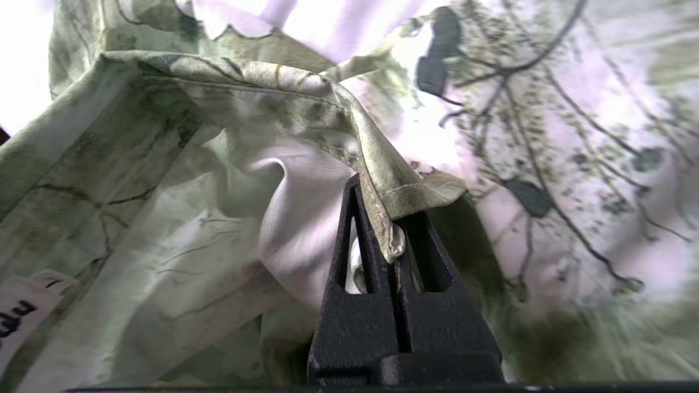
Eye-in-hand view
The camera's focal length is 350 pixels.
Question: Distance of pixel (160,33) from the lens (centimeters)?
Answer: 16.8 centimeters

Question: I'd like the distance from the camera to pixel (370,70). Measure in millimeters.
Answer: 153 millimeters

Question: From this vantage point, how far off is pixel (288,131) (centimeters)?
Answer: 14.2 centimeters

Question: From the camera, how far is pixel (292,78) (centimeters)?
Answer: 12.3 centimeters

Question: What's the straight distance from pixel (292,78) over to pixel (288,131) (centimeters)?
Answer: 2.5 centimeters

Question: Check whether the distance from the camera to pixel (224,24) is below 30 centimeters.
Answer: yes

